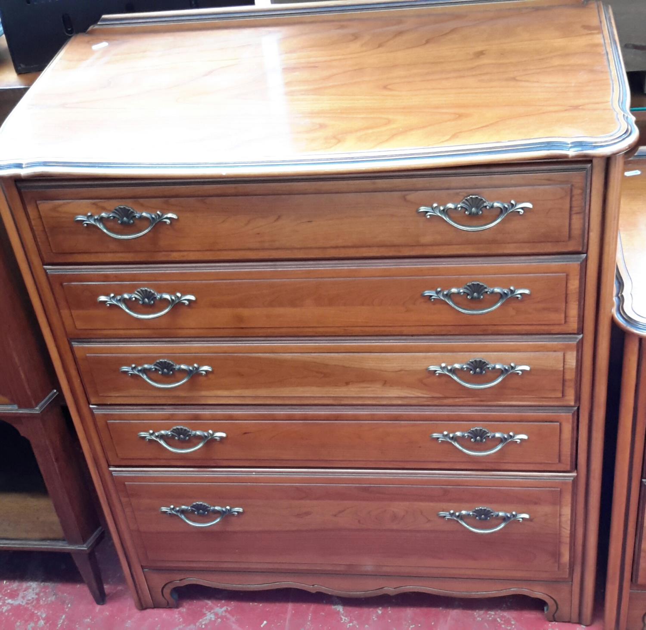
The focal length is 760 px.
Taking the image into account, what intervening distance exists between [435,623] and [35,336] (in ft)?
3.03

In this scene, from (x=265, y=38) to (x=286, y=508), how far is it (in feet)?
2.79

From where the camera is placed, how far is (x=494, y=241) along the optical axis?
105cm

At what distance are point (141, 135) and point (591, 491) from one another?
91cm

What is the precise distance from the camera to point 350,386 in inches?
48.1

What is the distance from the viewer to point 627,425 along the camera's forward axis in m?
1.17

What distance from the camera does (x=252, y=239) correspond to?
1.10 meters

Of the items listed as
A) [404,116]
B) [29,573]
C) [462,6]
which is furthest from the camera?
[29,573]

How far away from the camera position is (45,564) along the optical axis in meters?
1.68

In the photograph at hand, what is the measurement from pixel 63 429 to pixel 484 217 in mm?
894

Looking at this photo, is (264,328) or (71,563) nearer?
(264,328)

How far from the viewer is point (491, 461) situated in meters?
1.26

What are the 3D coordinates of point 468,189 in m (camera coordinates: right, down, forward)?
(0.20, -0.17, 1.02)

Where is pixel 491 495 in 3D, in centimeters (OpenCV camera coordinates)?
(29, 31, 130)

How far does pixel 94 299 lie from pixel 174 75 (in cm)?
40

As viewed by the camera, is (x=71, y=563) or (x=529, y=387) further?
(x=71, y=563)

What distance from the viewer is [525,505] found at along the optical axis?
129cm

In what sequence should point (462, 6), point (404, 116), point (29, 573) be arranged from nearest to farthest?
1. point (404, 116)
2. point (462, 6)
3. point (29, 573)

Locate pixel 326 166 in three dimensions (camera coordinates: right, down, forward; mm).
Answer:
(5, -198, 1002)

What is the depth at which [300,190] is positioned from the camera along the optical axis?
1.05m

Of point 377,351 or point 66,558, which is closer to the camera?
point 377,351

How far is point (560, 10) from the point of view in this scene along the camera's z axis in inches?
51.2

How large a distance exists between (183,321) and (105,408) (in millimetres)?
245
